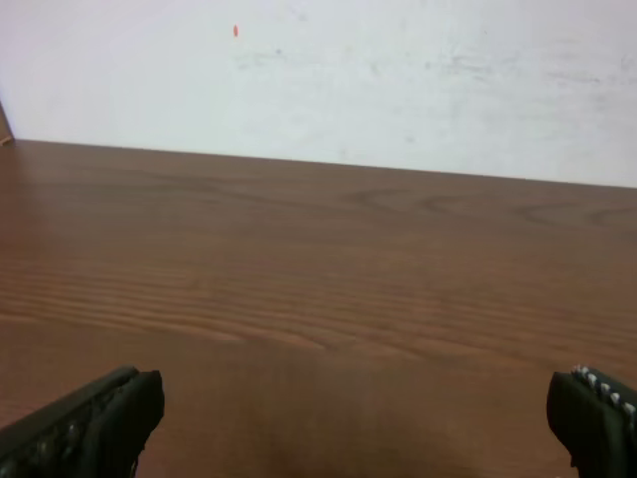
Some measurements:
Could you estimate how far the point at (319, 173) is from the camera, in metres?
Roughly 0.590 metres from the viewpoint.

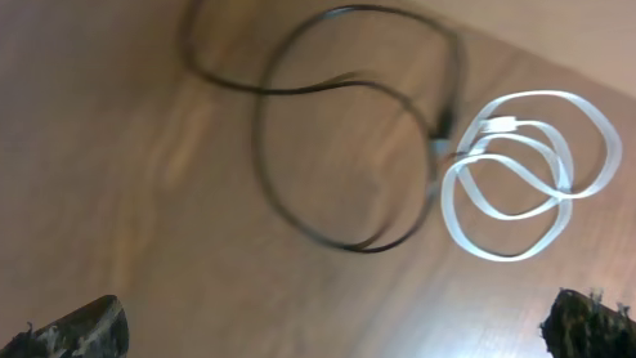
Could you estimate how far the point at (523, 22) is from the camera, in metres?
Roughly 0.365 metres from the viewpoint.

